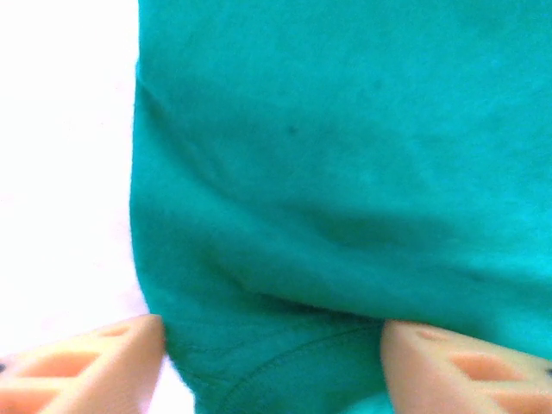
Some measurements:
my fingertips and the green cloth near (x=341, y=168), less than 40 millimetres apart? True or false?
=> False
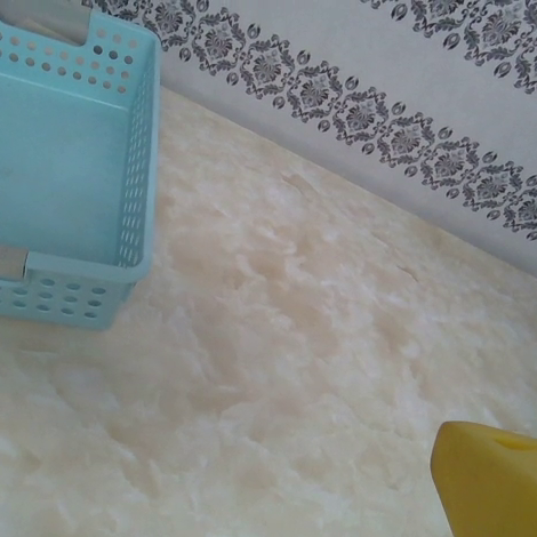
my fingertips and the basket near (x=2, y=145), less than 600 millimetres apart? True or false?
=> True
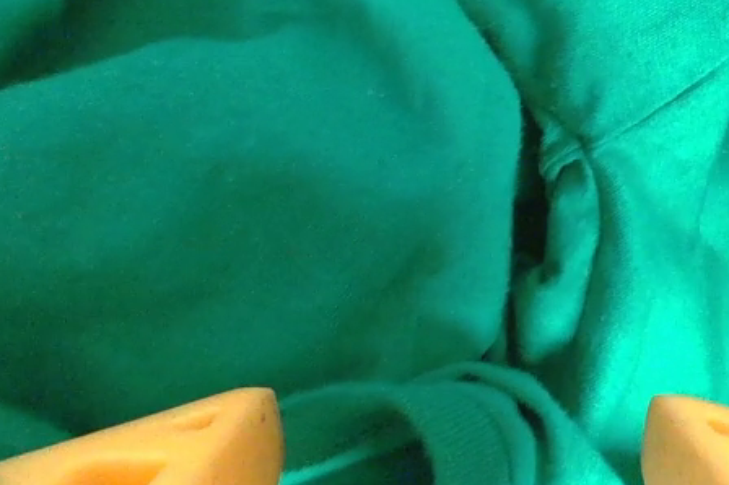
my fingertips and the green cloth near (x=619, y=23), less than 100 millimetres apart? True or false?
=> True
